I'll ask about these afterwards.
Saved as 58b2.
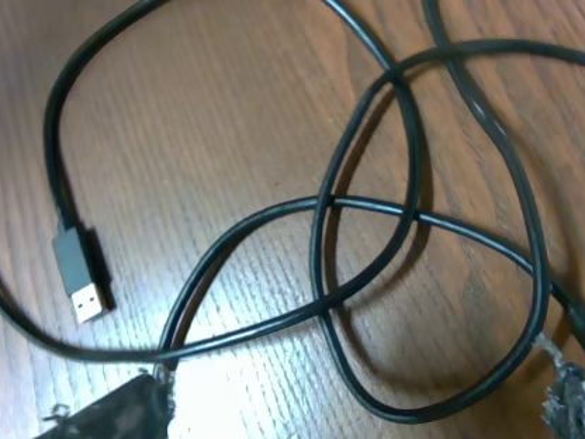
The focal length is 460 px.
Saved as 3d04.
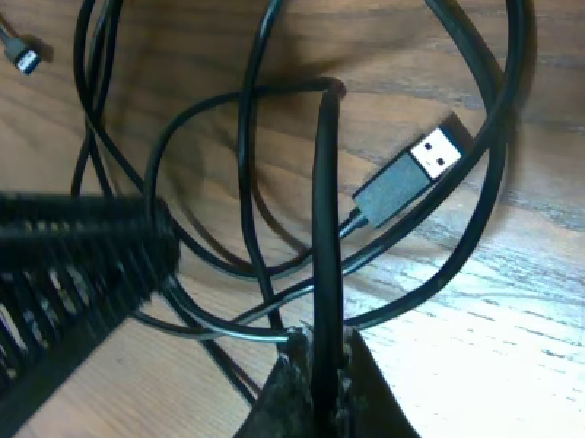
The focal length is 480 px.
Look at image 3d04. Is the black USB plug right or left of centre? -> Right.
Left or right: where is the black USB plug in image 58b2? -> Left.
